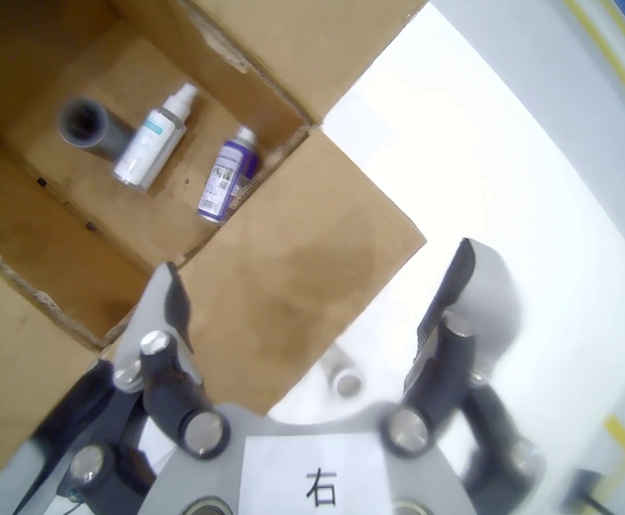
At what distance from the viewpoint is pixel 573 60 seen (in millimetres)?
1321

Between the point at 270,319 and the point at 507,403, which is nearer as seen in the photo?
the point at 270,319

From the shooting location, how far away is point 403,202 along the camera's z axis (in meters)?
0.377

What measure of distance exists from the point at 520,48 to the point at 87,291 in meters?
1.982

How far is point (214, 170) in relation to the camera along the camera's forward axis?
0.303 m

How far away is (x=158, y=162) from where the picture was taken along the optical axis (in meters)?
0.307

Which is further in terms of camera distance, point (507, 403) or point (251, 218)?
point (507, 403)

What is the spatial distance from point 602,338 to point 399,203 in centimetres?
45.9

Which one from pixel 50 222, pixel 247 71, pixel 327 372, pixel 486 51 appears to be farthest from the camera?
pixel 486 51

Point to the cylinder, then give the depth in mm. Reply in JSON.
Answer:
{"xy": [87, 126], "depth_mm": 272}

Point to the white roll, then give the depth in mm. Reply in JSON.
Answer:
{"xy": [345, 376], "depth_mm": 381}

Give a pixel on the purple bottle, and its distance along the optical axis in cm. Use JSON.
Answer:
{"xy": [228, 174], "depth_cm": 30.1}

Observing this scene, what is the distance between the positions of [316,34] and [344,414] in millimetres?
437

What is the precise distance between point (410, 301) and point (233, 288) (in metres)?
0.279

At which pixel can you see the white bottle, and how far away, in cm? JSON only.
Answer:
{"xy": [148, 144], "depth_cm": 29.3}

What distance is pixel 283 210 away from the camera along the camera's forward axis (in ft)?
0.644

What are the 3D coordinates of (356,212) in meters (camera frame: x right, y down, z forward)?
(0.032, -0.033, 0.202)

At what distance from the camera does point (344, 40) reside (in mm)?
174

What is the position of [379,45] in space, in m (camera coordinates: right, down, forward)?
(0.045, -0.143, 0.173)

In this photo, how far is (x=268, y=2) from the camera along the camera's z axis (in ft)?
0.557

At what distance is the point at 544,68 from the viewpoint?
1.295 meters
